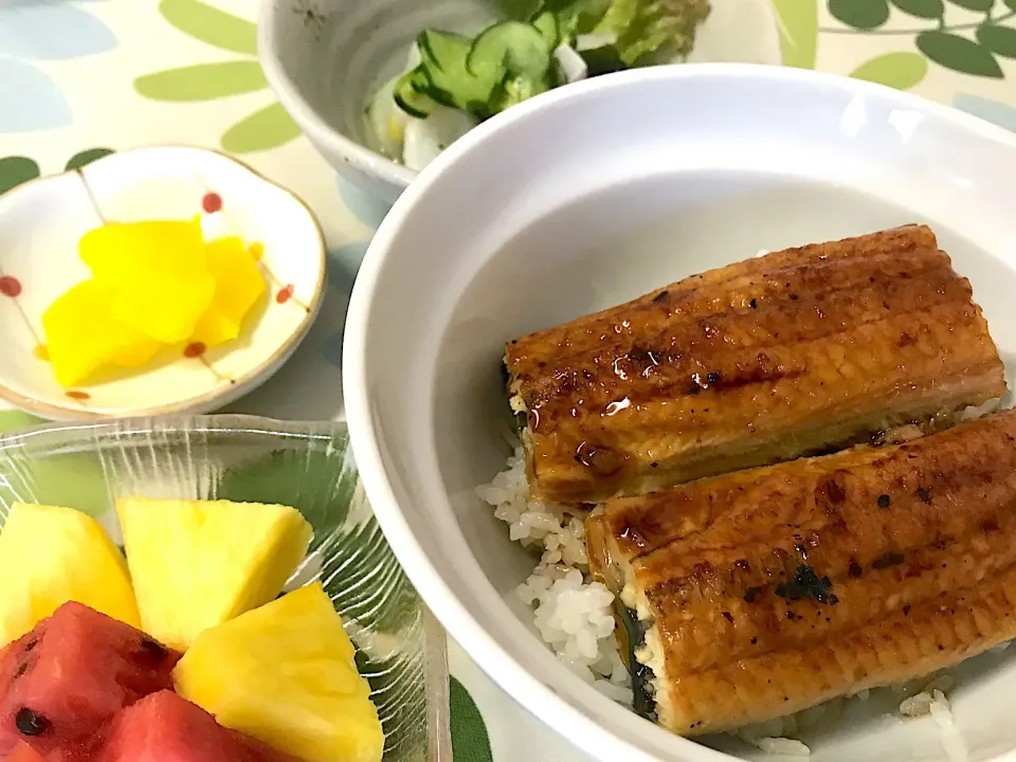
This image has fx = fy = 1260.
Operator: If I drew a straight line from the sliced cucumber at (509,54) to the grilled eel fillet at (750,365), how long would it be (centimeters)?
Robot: about 12.5 centimetres
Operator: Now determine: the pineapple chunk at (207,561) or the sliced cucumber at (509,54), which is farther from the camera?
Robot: the sliced cucumber
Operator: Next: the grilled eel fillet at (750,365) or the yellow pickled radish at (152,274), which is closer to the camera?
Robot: the grilled eel fillet
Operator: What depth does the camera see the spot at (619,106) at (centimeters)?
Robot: about 29.0 centimetres
